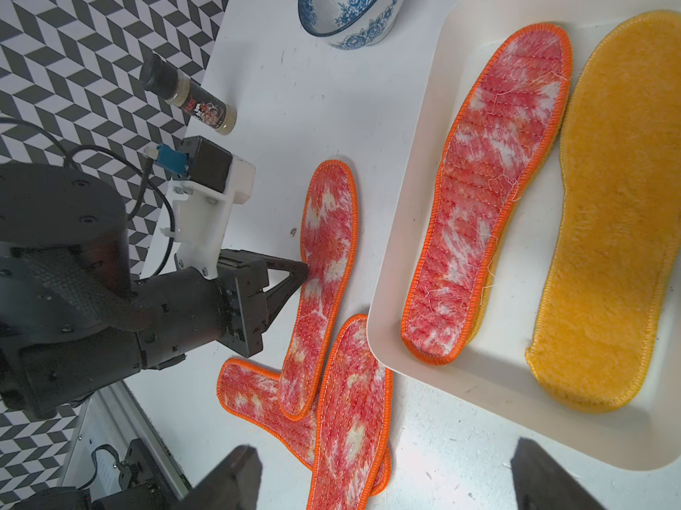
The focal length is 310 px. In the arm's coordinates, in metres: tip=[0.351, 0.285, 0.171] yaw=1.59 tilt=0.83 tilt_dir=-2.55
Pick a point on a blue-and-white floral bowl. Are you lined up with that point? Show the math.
Blue-and-white floral bowl: pixel (326, 14)
Going straight down, the gripper lands at: (464, 395)
Offset right in the picture ≈ -0.117 m
Offset up in the picture ≈ 0.350 m
Picture right, in the arm's axes = (cos(yaw), sin(yaw)) = (cos(1.59), sin(1.59)) = (-0.019, 1.000)
Picture up, in the arm's axes = (-sin(yaw), cos(yaw)) = (-1.000, -0.019)
Move = offset right × picture right + offset up × picture up = -0.117 × (-0.019, 1.000) + 0.350 × (-1.000, -0.019) = (-0.348, -0.124) m
Goal = tip + move = (0.351, 0.285) + (-0.348, -0.124) = (0.003, 0.161) m
Length of the move = √((-0.348)² + (-0.124)²) = 0.369 m
Lined up (within 0.02 m)? 0.369 ≥ 0.02, so no
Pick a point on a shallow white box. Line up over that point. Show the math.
Shallow white box: pixel (639, 436)
Going straight down, the gripper lands at: (464, 395)
Offset right in the picture ≈ 0.091 m
Offset up in the picture ≈ -0.016 m
Picture right, in the arm's axes = (cos(yaw), sin(yaw)) = (cos(1.59), sin(1.59)) = (-0.019, 1.000)
Picture up, in the arm's axes = (-sin(yaw), cos(yaw)) = (-1.000, -0.019)
Move = offset right × picture right + offset up × picture up = 0.091 × (-0.019, 1.000) + (-0.016) × (-1.000, -0.019) = (0.014, 0.091) m
Goal = tip + move = (0.351, 0.285) + (0.014, 0.091) = (0.365, 0.376) m
Length of the move = √(0.014² + 0.091²) = 0.092 m
Lined up already (within 0.02 m)? 0.092 ≥ 0.02, so no
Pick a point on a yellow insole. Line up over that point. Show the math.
Yellow insole: pixel (645, 114)
Going straight down, the gripper lands at: (464, 395)
Offset right in the picture ≈ 0.115 m
Offset up in the picture ≈ 0.162 m
Picture right, in the arm's axes = (cos(yaw), sin(yaw)) = (cos(1.59), sin(1.59)) = (-0.019, 1.000)
Picture up, in the arm's axes = (-sin(yaw), cos(yaw)) = (-1.000, -0.019)
Move = offset right × picture right + offset up × picture up = 0.115 × (-0.019, 1.000) + 0.162 × (-1.000, -0.019) = (-0.164, 0.112) m
Goal = tip + move = (0.351, 0.285) + (-0.164, 0.112) = (0.187, 0.397) m
Length of the move = √((-0.164)² + 0.112²) = 0.199 m
Lined up already (within 0.02 m)? 0.199 ≥ 0.02, so no
